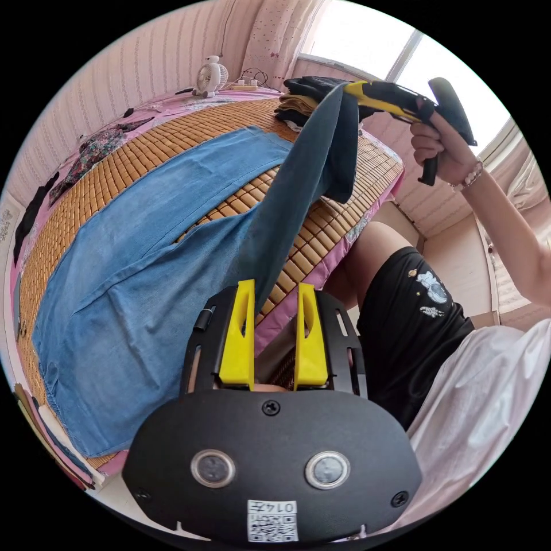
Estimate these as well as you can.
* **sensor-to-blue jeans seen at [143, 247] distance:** 23.6 cm
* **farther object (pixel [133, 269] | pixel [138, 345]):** pixel [133, 269]
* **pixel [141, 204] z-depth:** 26.2 cm
